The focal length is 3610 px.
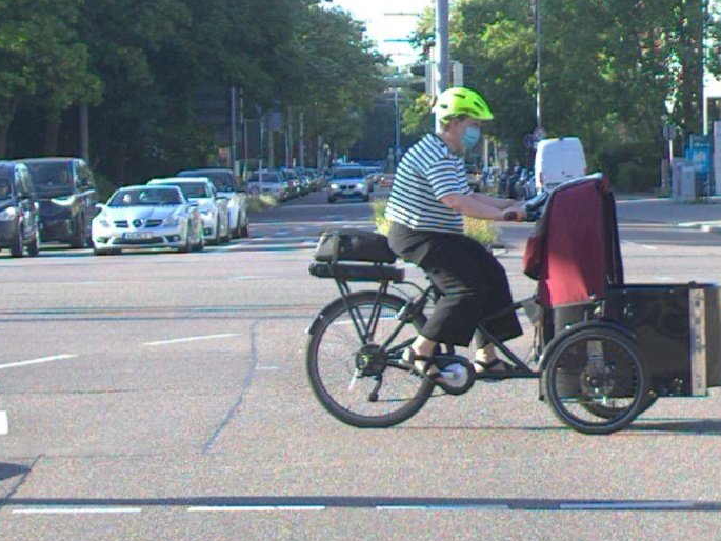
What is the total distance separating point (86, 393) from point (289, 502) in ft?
19.8

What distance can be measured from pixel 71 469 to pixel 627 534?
3.41m

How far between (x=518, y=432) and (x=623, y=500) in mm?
2877

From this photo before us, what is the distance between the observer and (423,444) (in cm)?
1655

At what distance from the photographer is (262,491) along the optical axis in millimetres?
14678

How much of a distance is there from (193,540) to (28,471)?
2.92 metres

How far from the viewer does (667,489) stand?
14504mm

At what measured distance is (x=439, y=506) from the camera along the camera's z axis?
46.0ft

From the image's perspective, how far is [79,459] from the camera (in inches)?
639

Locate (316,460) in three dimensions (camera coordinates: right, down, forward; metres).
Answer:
(-0.20, 0.84, 16.09)

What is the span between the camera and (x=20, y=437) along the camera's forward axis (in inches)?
688

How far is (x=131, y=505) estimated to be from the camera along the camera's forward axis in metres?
14.3

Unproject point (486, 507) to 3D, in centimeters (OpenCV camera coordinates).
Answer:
(49, 91, 1398)

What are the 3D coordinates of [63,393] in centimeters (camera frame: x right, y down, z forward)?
(-165, 68, 2016)

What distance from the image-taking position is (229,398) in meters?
19.3

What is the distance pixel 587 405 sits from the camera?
1717 cm
